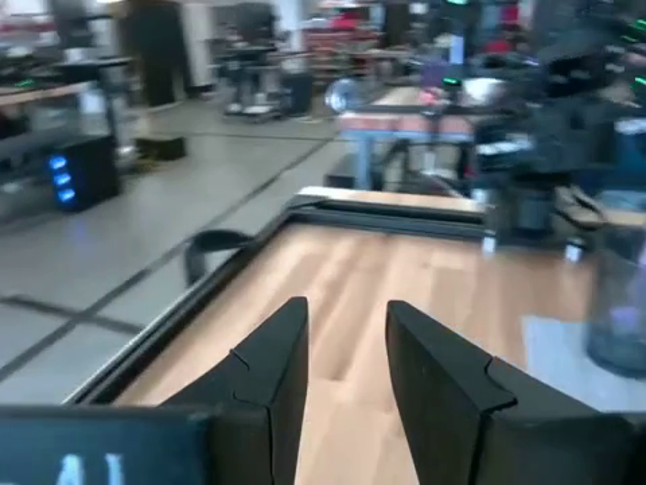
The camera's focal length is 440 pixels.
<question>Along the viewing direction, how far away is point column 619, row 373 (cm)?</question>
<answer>39.1 centimetres.</answer>
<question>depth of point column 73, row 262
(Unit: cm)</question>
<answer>255.0 centimetres.</answer>
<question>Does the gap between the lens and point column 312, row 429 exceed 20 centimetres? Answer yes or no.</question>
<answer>Yes.</answer>
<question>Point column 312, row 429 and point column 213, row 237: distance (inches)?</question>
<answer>12.6 inches.</answer>
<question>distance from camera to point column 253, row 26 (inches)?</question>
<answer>204.1 inches.</answer>
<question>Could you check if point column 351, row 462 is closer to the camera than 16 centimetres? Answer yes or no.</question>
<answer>No.</answer>
